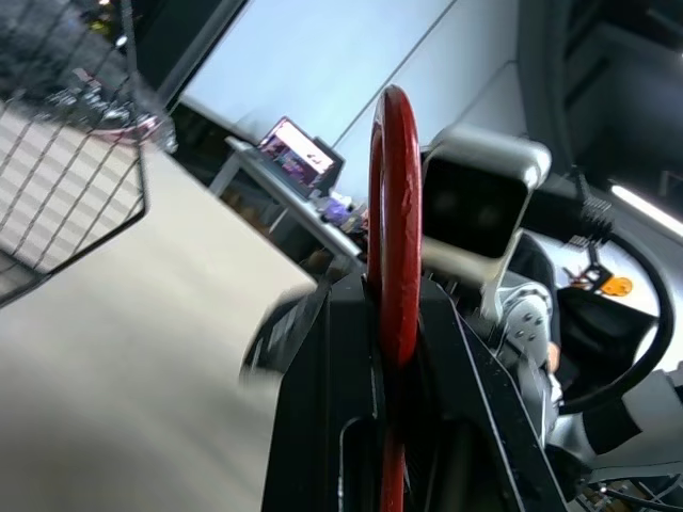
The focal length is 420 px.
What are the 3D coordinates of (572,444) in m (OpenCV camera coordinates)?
(0.169, 0.138, 0.307)

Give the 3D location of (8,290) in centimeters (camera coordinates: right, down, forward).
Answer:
(-16.7, 1.7, 20.7)

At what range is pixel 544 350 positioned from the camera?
0.25m

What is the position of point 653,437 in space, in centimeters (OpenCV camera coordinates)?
(20.3, 11.9, 27.4)

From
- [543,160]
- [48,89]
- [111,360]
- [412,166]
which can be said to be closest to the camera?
[412,166]

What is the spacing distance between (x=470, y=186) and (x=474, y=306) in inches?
2.67

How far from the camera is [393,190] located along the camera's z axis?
0.06 metres

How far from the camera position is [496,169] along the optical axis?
0.15 m

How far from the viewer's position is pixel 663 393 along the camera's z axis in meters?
0.28

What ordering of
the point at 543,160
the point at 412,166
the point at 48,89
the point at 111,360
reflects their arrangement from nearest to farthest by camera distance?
the point at 412,166 → the point at 543,160 → the point at 111,360 → the point at 48,89

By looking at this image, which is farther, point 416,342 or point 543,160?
point 543,160

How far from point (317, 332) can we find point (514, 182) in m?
0.11

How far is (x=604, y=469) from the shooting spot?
0.29 m

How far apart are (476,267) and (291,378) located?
13.0 centimetres

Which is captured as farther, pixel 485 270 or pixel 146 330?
pixel 146 330

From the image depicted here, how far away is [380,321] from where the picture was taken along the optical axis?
0.07m

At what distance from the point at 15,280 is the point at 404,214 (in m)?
0.24

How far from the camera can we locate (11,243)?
9.15 inches

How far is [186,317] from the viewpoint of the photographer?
0.29 meters

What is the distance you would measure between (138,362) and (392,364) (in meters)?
0.21

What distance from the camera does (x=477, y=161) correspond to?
0.15m

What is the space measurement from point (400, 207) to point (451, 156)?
0.10 metres

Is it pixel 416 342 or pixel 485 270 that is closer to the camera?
pixel 416 342
